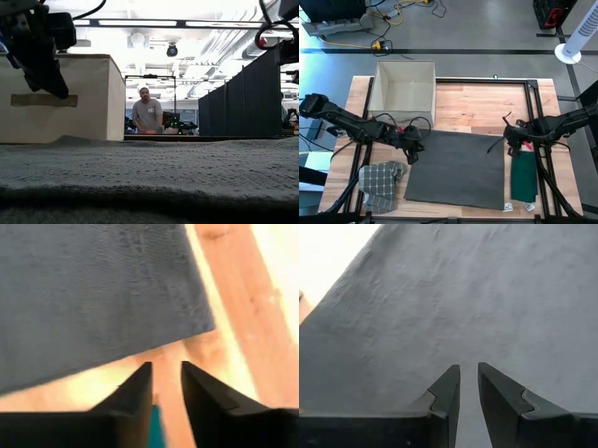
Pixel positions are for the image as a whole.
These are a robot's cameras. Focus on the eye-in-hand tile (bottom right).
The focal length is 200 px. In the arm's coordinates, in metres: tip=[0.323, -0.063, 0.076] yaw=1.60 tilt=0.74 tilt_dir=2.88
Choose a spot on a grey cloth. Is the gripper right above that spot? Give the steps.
Grey cloth: at (502, 298)
Where the gripper would land: (441, 389)
Gap right in the picture ≈ 0.069 m
Gap up in the picture ≈ 0.103 m
Picture right, in the arm's axes = (cos(yaw), sin(yaw)) = (cos(1.60), sin(1.60)) = (-0.029, 1.000)
Picture up, in the arm's axes = (-sin(yaw), cos(yaw)) = (-1.000, -0.029)
Move = gap right × picture right + gap up × picture up = 0.069 × (-0.029, 1.000) + 0.103 × (-1.000, -0.029) = (-0.105, 0.066) m
New position = tip + move = (0.323, -0.063) + (-0.105, 0.066) = (0.218, 0.003) m
Length of the move = √((-0.105)² + 0.066²) = 0.124 m
Lined up (within 0.02 m)? 0.124 ≥ 0.02, so no
